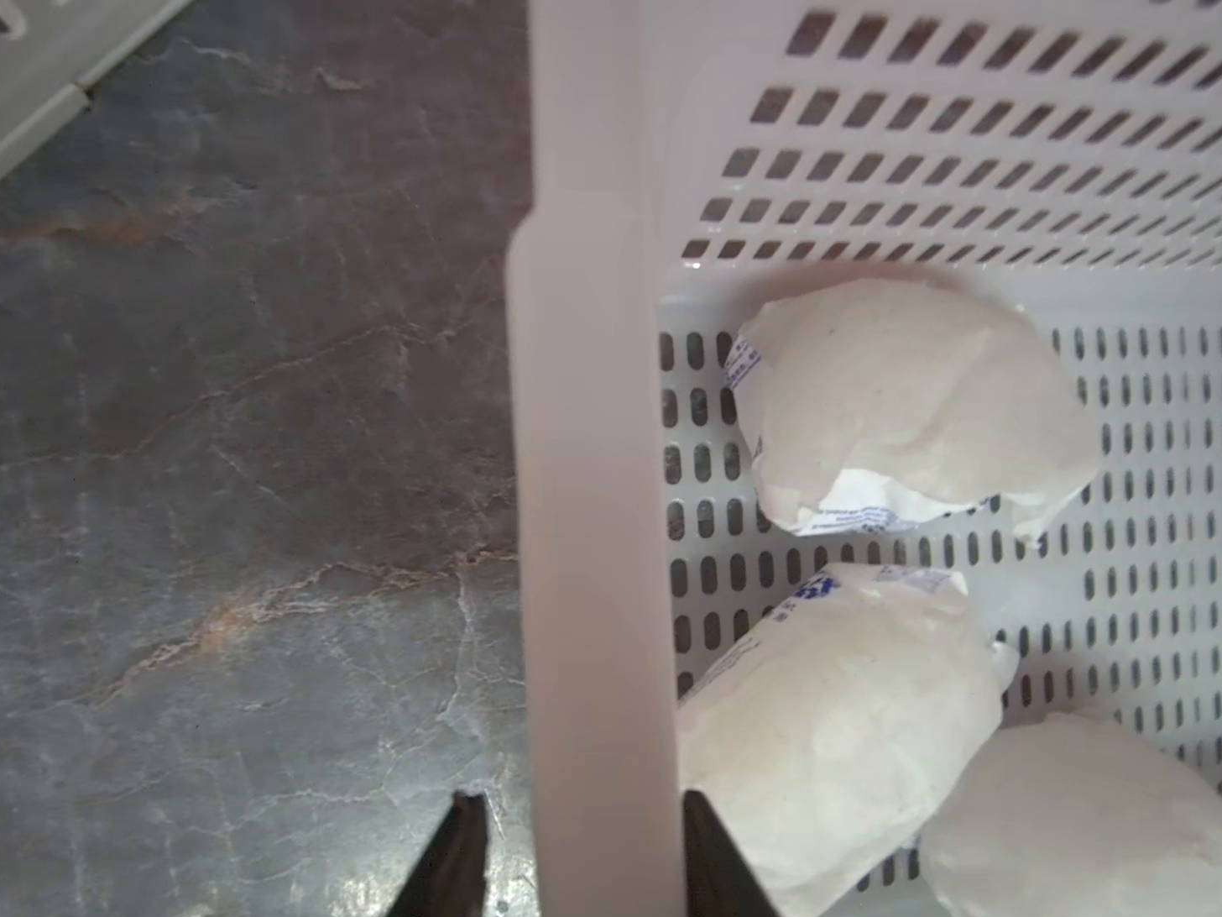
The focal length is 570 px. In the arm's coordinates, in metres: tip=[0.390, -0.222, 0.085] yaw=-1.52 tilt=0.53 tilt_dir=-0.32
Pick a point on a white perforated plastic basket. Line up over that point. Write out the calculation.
White perforated plastic basket: pixel (1125, 165)
Going straight down, the gripper lands at: (579, 820)
Error right in the picture ≈ 0.139 m
Error up in the picture ≈ 0.126 m
Picture right, in the arm's axes = (cos(yaw), sin(yaw)) = (cos(-1.52), sin(-1.52)) = (0.051, -0.999)
Picture up, in the arm's axes = (-sin(yaw), cos(yaw)) = (0.999, 0.051)
Move = error right × picture right + error up × picture up = 0.139 × (0.051, -0.999) + 0.126 × (0.999, 0.051) = (0.133, -0.132) m
Goal = tip + move = (0.390, -0.222) + (0.133, -0.132) = (0.523, -0.354) m
Distance to move = √(0.133² + (-0.132)²) = 0.187 m
Lined up to begin with (within 0.02 m)? 0.187 ≥ 0.02, so no
